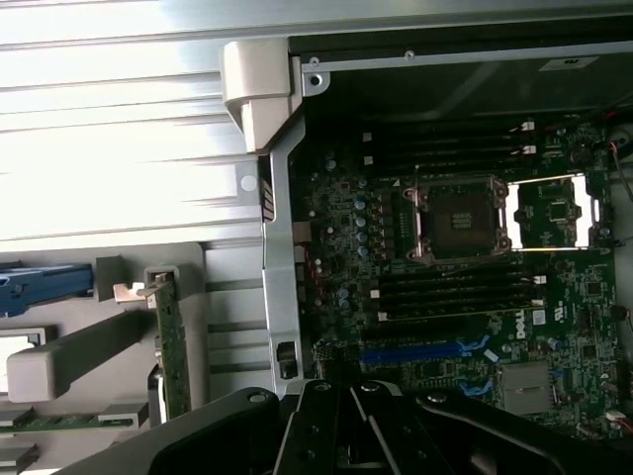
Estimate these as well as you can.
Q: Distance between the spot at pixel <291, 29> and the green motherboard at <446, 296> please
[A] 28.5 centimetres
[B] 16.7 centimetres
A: A
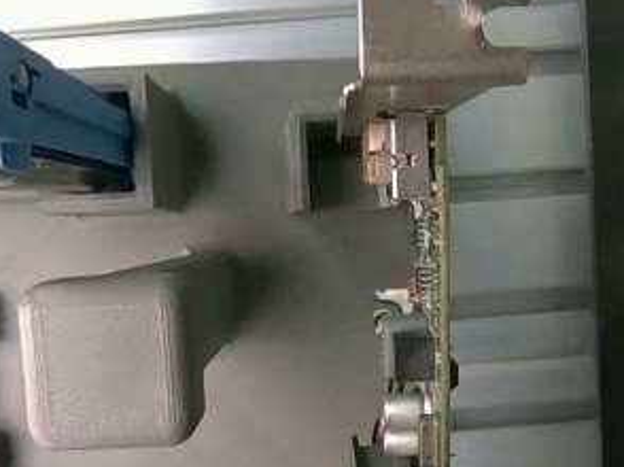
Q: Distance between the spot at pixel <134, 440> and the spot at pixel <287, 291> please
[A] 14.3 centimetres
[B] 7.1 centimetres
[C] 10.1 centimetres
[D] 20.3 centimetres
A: A
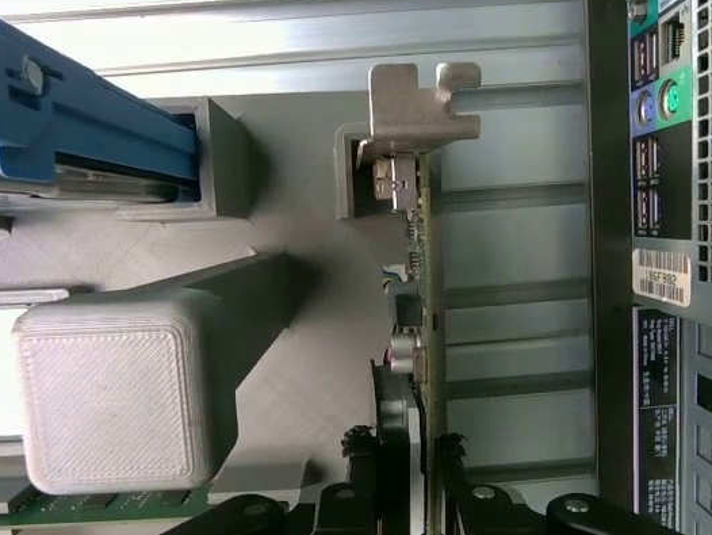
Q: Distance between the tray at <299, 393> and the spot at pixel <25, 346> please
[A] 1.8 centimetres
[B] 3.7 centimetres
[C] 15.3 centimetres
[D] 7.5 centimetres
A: C
